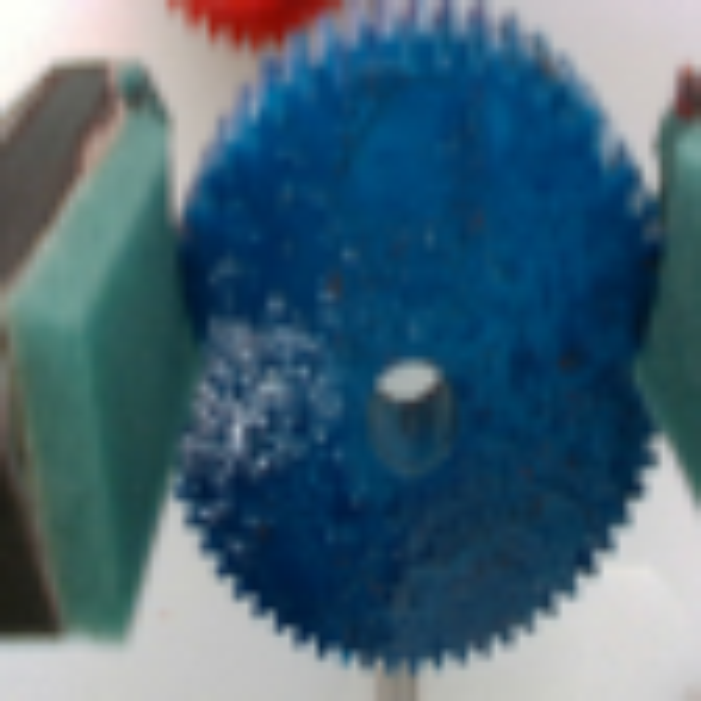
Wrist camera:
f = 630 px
Of the spot at (496, 671) and the spot at (671, 37), which is a longer way from the camera? Answer: The spot at (496, 671).
